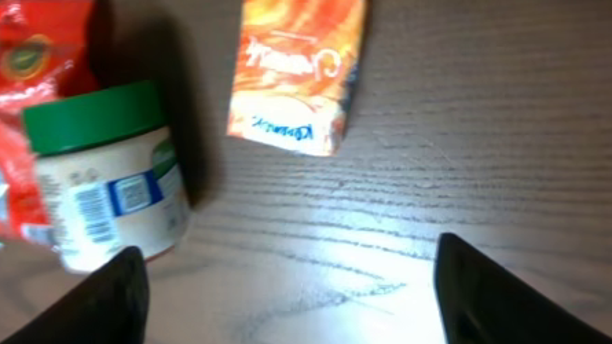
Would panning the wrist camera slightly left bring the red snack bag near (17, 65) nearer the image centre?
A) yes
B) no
A
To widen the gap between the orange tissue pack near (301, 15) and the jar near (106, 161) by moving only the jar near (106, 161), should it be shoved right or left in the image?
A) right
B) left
B
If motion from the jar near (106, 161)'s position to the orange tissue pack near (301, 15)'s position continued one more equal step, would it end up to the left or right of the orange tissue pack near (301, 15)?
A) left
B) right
B
